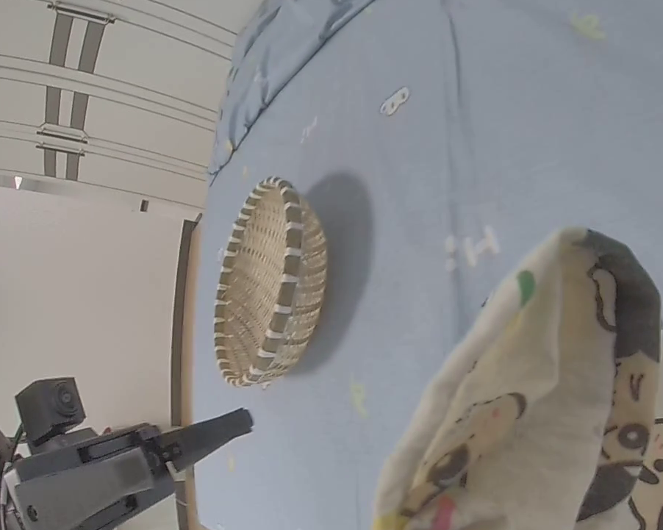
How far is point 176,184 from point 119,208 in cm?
152.3

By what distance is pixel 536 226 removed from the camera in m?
0.26

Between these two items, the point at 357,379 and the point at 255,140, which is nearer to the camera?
the point at 357,379

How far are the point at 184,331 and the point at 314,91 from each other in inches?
116.76

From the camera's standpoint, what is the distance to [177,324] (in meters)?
3.35

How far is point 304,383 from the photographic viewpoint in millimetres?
486

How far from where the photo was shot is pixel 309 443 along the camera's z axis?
0.45 m

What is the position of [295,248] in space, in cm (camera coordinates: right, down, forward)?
(-3.6, -1.7, 40.7)

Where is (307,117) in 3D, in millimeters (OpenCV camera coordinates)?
(-48, -253, 688)

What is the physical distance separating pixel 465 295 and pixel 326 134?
392 millimetres

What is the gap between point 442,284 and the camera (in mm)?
324

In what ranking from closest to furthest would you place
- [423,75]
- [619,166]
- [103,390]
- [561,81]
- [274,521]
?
1. [619,166]
2. [561,81]
3. [423,75]
4. [274,521]
5. [103,390]

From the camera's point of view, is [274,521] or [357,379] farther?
[274,521]

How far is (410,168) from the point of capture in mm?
407

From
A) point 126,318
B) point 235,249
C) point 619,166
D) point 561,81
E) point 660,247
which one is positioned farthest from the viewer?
point 126,318

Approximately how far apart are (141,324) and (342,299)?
3.21 m

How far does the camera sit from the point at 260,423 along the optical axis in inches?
22.87

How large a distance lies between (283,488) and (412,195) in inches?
16.64

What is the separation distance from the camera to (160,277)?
341.1 centimetres

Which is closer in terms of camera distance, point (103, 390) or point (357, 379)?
point (357, 379)

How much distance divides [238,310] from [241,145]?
0.53 meters

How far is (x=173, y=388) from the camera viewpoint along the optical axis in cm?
313.9

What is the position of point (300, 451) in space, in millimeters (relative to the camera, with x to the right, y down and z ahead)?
(-51, 236, 467)
